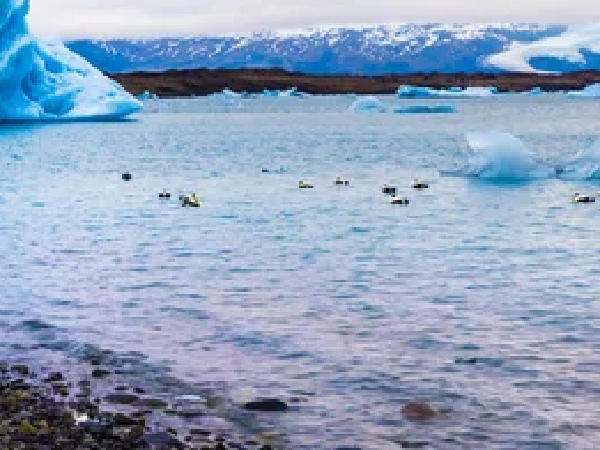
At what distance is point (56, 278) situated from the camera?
18.5 metres

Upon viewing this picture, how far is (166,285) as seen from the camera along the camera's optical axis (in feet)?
58.2

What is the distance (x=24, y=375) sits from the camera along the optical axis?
38.1 ft

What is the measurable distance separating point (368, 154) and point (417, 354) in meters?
41.9

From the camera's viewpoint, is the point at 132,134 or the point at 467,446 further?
the point at 132,134

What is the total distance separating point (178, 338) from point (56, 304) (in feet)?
10.2

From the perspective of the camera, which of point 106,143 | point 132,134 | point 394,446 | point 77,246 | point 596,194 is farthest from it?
point 132,134

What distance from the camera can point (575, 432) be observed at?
10.4m

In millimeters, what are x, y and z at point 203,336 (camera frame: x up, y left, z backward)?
(-1400, 1221, -13999)

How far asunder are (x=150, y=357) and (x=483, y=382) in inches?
146

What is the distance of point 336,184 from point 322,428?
27.2 metres

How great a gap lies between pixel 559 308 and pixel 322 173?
26.9m

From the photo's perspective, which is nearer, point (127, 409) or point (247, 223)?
point (127, 409)

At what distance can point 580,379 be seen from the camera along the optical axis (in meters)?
12.3

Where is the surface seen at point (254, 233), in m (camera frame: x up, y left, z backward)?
(-0.18, 1.04, -24.79)

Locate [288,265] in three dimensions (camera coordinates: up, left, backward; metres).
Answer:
(-0.72, 0.22, -20.18)

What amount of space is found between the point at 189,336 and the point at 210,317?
1.29 meters

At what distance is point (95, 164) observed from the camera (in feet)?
154

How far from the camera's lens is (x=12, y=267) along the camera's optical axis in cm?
1973

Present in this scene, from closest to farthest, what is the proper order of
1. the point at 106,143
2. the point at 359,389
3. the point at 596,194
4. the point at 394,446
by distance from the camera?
the point at 394,446
the point at 359,389
the point at 596,194
the point at 106,143

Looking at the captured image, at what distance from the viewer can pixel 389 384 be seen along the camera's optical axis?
11.9 meters

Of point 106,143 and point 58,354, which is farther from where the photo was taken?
point 106,143

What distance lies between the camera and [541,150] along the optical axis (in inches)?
2327
